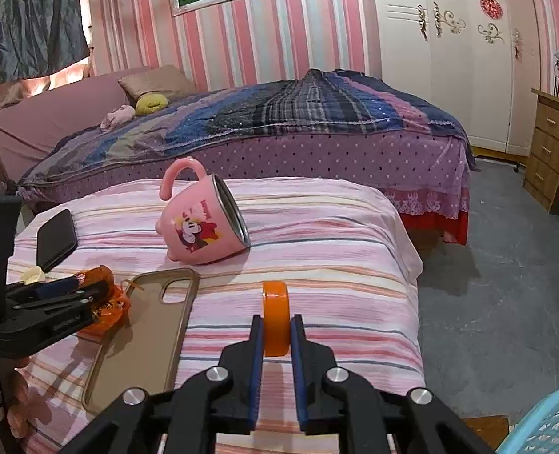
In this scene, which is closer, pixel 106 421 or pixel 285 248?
pixel 106 421

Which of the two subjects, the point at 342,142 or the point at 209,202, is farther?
the point at 342,142

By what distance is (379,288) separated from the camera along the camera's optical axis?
208mm

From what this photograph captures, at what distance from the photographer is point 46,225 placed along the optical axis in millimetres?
367

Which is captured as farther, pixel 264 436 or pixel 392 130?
pixel 392 130

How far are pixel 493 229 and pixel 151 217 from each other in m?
1.393

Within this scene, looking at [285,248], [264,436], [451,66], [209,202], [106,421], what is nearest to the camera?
[106,421]

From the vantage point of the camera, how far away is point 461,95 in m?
1.629

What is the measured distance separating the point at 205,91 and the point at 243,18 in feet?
2.892

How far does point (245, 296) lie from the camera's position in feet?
0.694

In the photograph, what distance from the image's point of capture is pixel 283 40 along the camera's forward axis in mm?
2184

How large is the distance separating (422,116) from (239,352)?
83.9 cm

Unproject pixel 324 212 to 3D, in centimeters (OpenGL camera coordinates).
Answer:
(4.8, 1.6, -29.4)

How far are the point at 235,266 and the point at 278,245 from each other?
0.046 m

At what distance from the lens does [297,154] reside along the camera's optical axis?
2.521 ft

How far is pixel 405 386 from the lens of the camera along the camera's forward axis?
138 millimetres

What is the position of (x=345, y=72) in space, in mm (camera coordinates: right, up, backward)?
(595, 1421, -2173)

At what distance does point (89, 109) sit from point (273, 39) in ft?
5.754

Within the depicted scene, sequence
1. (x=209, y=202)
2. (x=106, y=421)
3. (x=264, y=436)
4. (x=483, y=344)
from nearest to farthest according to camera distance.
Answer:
1. (x=106, y=421)
2. (x=264, y=436)
3. (x=209, y=202)
4. (x=483, y=344)

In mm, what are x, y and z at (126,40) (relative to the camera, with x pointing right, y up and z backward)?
(-1572, 2006, -2042)

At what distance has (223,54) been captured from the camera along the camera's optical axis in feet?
7.635

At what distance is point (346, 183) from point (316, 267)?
0.167m

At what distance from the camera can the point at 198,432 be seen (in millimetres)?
46
